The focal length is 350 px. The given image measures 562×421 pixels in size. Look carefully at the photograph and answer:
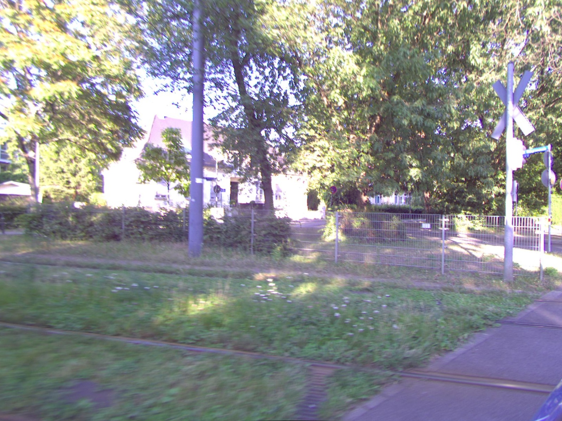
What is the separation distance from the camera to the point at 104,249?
10.3 m

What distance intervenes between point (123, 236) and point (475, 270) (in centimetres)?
1056

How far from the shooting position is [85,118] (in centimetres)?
1926

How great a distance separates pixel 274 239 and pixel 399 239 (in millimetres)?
5563

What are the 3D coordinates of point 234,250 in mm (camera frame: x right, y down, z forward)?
(-1314, 1109, 10075)

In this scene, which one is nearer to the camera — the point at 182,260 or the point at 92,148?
the point at 182,260

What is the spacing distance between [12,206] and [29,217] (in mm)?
6476

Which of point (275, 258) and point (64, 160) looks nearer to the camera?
point (275, 258)

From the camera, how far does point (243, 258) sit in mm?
8904

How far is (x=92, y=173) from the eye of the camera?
140 feet

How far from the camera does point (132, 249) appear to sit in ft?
33.5

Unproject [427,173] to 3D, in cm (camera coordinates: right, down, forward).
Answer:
(542, -131, 1262)

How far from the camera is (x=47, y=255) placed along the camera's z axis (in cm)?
971

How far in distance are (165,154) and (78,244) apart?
1215 centimetres

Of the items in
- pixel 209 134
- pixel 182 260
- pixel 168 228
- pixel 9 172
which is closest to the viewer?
pixel 182 260

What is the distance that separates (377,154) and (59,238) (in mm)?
11914

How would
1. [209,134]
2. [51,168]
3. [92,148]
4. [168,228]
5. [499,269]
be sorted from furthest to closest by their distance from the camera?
[51,168]
[92,148]
[168,228]
[209,134]
[499,269]

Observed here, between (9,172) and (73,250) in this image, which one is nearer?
(73,250)

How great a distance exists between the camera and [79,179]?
39.5 meters

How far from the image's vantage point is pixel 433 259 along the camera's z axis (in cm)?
918

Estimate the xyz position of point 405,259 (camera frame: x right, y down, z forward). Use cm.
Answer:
(329, 124, 908)

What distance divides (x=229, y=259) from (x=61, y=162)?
1498 inches

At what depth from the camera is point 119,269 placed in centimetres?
765
